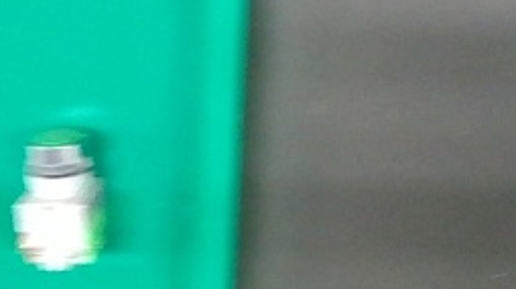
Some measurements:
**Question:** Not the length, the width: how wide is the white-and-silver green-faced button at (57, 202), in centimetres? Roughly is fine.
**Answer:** My estimate is 4 centimetres.

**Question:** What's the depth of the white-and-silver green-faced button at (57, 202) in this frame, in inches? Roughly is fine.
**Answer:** Maybe 14 inches.

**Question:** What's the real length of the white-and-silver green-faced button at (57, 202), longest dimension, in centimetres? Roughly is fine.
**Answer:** 6 centimetres, roughly.

